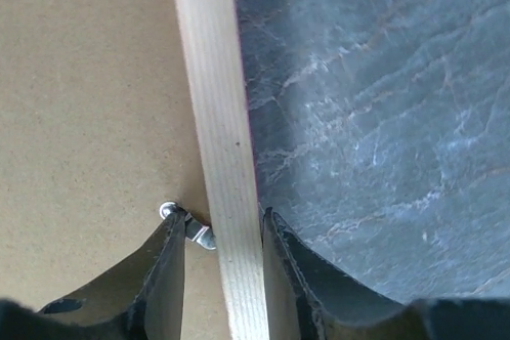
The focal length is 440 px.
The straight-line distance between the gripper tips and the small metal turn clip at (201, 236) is 1.5 centimeters.
